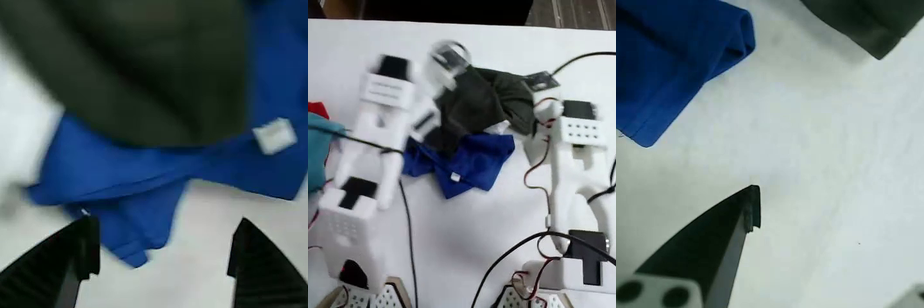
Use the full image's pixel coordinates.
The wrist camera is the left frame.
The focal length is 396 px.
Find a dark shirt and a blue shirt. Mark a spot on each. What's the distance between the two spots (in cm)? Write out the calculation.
Dark shirt: pixel (136, 51), depth ≈ 17.0 cm
Blue shirt: pixel (188, 173), depth ≈ 19.4 cm
Gap in the image plane ≈ 6.0 cm
Depth gap = 19.4 - 17.0 = 2.4 cm
Straight-line distance = √(gap in the image plane² + depth gap²) = √(6.0² + 2.4²) = 6.5 cm
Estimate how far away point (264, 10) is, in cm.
16.6
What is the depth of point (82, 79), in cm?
18.0
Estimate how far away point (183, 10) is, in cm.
16.3
